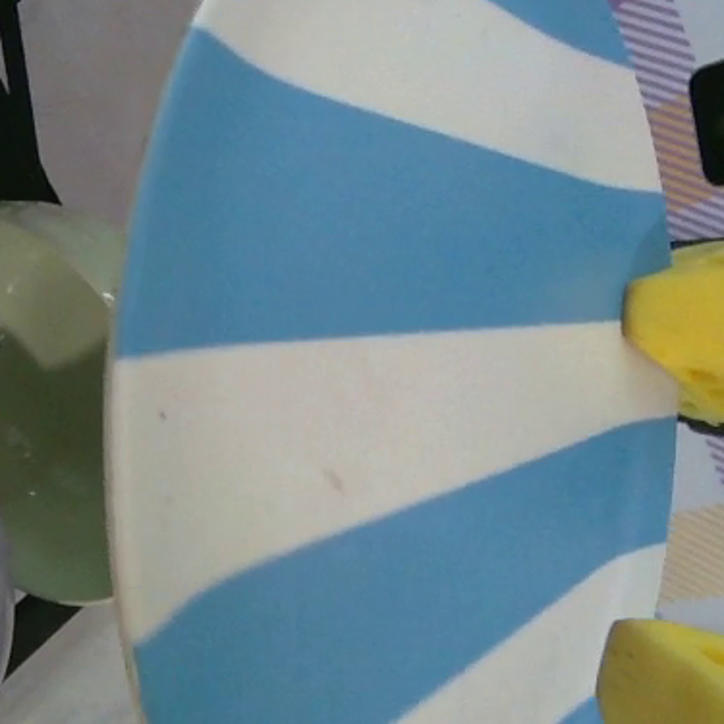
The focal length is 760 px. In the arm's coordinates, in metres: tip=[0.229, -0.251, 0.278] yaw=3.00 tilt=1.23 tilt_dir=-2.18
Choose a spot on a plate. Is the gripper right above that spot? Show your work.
Plate: at (381, 392)
Spot straight below the gripper: (260, 662)
Gap right in the picture ≈ 0.013 m
Gap up in the picture ≈ 0.039 m
Picture right, in the arm's axes = (cos(yaw), sin(yaw)) = (cos(3.00), sin(3.00)) = (-0.990, 0.141)
Picture up, in the arm's axes = (-sin(yaw), cos(yaw)) = (-0.141, -0.990)
Move = gap right × picture right + gap up × picture up = 0.013 × (-0.990, 0.141) + 0.039 × (-0.141, -0.990) = (-0.018, -0.037) m
New position = tip + move = (0.229, -0.251) + (-0.018, -0.037) = (0.211, -0.288) m
Length of the move = √((-0.018)² + (-0.037)²) = 0.041 m
Lined up (within 0.02 m)? 0.041 ≥ 0.02, so no
